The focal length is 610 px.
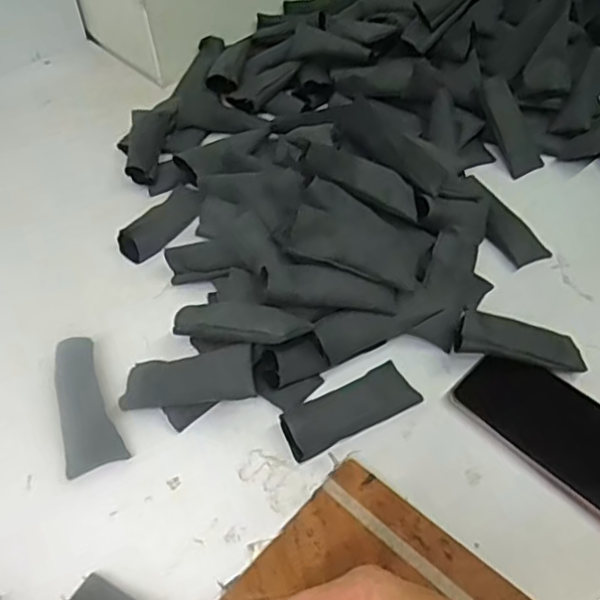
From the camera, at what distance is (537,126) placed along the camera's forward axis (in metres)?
0.684

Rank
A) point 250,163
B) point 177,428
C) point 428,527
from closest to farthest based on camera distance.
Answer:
point 428,527 < point 177,428 < point 250,163

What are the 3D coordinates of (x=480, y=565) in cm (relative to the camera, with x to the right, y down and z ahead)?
(11.4, 16.8, 38.7)

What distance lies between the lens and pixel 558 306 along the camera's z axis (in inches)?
21.15

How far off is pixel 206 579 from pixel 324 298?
208 millimetres

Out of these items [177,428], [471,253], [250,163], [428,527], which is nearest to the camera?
[428,527]

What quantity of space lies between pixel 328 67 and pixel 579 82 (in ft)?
0.900

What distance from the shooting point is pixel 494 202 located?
22.90 inches

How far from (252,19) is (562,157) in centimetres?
43.0

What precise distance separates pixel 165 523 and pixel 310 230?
8.97 inches

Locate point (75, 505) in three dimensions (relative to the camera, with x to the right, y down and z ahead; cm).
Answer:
(-15.5, 14.2, 42.4)

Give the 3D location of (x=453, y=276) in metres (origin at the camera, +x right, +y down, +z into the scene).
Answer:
(0.129, -0.020, 0.516)

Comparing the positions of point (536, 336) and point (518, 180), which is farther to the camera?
point (518, 180)

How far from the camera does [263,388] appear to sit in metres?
0.472

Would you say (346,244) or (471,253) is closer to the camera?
(346,244)

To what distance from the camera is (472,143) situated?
66.6 cm

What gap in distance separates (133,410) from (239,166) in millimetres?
278

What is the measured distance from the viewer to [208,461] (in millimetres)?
443

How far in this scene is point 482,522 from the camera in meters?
0.419

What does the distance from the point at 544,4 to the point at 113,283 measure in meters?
0.537

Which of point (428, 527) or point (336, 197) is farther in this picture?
point (336, 197)

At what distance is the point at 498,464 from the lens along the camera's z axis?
437mm

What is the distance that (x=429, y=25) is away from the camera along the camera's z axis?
658 mm
